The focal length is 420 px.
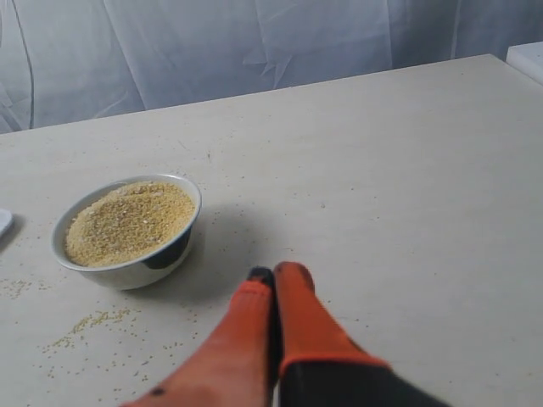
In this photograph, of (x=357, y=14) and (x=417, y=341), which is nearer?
(x=417, y=341)

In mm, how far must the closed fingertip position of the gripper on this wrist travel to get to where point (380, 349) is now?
195

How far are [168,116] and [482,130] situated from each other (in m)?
0.435

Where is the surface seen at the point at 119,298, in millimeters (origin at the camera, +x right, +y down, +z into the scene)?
(-128, 95, 355)

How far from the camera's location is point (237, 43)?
0.737m

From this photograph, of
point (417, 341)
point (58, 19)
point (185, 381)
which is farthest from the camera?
point (58, 19)

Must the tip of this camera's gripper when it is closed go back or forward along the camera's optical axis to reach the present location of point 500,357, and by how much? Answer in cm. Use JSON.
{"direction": "forward", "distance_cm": 14.9}

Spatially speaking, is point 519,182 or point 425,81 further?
point 425,81

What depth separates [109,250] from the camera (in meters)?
0.337

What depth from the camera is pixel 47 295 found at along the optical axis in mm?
371

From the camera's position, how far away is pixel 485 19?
72.2 centimetres

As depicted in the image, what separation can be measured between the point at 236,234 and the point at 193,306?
86 mm

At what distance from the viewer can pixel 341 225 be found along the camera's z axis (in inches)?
15.28

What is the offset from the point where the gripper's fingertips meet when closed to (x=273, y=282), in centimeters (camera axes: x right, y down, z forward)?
(-0.1, -0.9, -1.5)

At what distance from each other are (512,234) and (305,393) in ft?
1.142

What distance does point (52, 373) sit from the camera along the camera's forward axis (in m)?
0.305

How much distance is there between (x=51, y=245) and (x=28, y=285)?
3.13 inches

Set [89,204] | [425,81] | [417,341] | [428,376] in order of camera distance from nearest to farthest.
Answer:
[428,376], [417,341], [89,204], [425,81]

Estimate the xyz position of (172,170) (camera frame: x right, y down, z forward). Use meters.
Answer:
(-0.120, -0.020, 0.515)

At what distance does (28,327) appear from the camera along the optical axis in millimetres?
343

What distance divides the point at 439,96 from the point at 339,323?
38.5 centimetres

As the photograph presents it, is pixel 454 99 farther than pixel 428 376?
Yes

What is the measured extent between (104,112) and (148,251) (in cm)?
55.9

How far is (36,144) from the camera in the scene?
635 mm

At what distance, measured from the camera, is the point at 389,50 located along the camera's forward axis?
29.55 inches

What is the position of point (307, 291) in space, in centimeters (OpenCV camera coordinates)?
(0.9, 2.5, 10.0)

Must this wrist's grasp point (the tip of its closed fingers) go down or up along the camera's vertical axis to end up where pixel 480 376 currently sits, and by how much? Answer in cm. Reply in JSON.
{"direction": "down", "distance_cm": 8.4}
